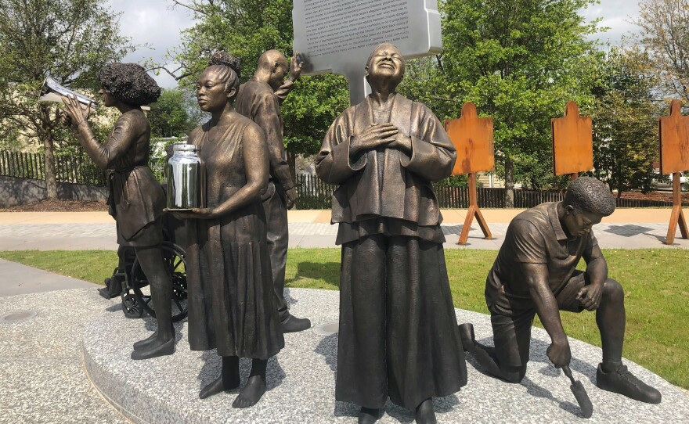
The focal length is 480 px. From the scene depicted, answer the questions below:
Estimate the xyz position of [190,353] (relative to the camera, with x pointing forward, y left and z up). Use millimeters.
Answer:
(3656, 1176, -1086)

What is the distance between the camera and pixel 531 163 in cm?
2373

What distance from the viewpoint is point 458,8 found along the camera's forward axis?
19594mm

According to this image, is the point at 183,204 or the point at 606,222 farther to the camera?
the point at 606,222

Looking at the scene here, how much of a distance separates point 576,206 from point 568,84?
60.5 feet

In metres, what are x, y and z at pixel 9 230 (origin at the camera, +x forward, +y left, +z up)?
(12.34, 8.64, -0.47)

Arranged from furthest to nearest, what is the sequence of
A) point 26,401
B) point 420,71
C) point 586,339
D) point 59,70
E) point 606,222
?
point 420,71 > point 59,70 > point 606,222 > point 586,339 > point 26,401

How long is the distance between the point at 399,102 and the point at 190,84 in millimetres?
20321

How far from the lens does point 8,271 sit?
25.9 ft

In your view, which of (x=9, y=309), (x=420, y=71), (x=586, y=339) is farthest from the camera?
(x=420, y=71)

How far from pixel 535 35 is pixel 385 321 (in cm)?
1962

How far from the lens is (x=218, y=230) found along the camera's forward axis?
9.00 feet

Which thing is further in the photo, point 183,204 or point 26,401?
point 26,401

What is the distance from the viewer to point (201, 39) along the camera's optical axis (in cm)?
2064

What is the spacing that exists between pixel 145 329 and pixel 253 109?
2.15 meters

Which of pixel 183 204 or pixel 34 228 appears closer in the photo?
pixel 183 204

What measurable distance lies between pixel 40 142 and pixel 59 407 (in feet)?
58.4

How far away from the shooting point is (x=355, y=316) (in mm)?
2605

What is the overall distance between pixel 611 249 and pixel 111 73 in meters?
8.49

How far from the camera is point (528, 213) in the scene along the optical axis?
2855 millimetres

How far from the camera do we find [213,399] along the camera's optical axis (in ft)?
9.46

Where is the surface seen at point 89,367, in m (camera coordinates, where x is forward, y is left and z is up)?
(3.70, 1.97, -1.20)

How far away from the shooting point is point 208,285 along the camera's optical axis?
2.80 metres
